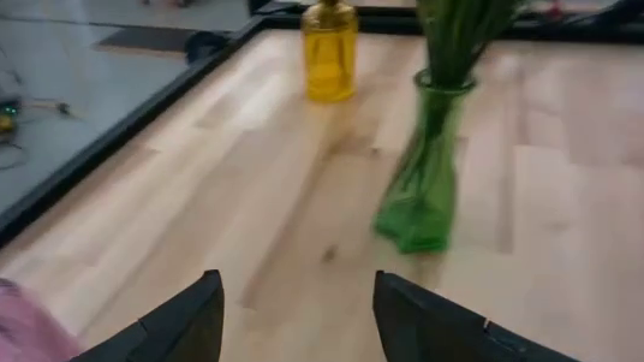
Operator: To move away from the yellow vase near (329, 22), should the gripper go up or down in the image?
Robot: down
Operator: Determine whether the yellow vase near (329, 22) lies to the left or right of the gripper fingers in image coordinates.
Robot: right
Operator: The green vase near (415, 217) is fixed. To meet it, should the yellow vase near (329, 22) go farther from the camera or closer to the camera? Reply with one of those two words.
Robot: closer
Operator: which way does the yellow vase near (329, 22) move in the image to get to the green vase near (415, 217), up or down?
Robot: down
